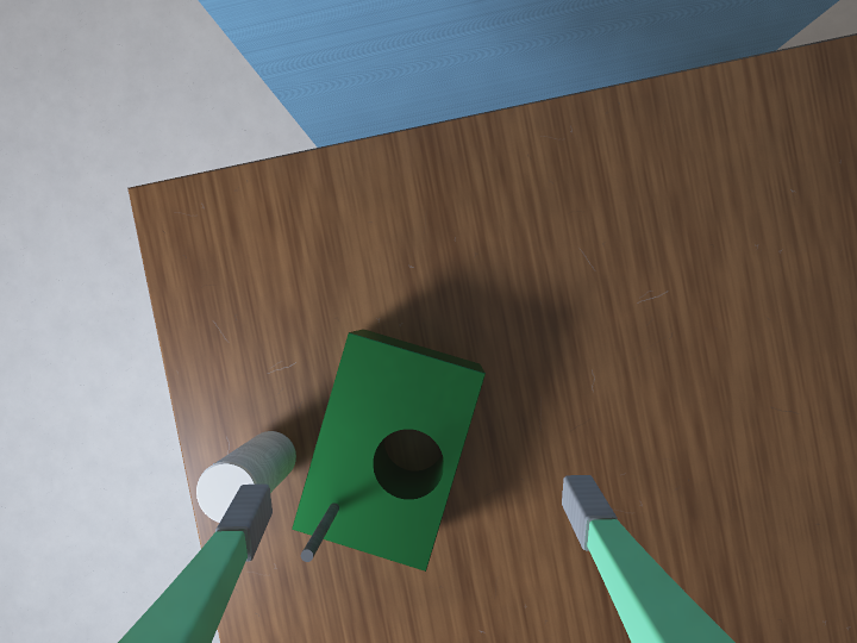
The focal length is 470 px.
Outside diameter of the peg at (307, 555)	0.6 cm
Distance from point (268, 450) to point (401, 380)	10.5 cm
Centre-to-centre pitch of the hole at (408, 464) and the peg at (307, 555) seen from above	5.5 cm
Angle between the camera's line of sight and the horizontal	87°
